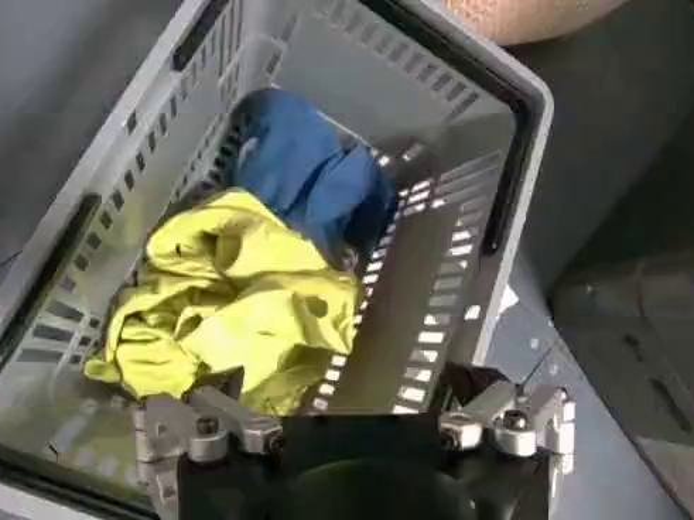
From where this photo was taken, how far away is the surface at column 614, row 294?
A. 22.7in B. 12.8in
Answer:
A
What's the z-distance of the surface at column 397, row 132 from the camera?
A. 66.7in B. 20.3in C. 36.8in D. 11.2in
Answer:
B
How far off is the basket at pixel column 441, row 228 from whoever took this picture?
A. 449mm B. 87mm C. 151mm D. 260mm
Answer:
A
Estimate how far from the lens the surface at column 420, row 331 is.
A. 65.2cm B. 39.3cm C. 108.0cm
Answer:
B
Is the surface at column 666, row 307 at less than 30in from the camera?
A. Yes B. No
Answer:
A
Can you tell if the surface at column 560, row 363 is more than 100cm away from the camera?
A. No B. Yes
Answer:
A
